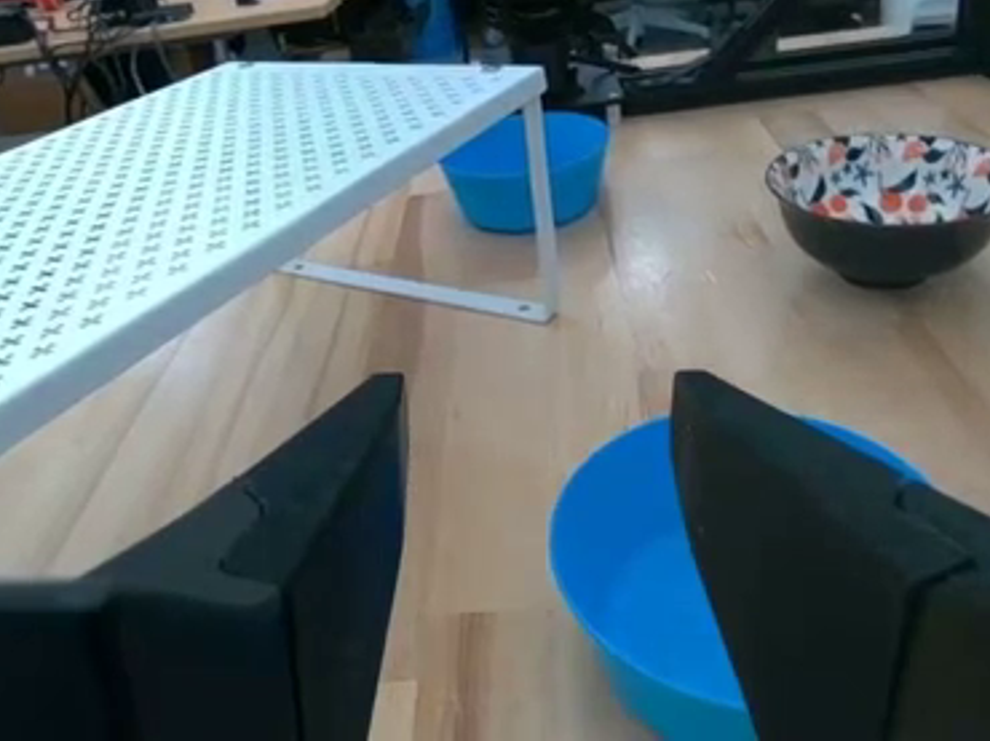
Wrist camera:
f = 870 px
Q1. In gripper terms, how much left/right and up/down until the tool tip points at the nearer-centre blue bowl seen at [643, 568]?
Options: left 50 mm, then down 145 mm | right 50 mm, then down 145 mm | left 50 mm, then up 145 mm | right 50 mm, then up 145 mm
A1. right 50 mm, then down 145 mm

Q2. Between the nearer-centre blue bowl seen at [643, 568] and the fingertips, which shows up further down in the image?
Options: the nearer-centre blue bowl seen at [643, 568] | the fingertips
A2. the nearer-centre blue bowl seen at [643, 568]

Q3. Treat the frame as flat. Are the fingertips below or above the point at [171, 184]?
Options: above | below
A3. below

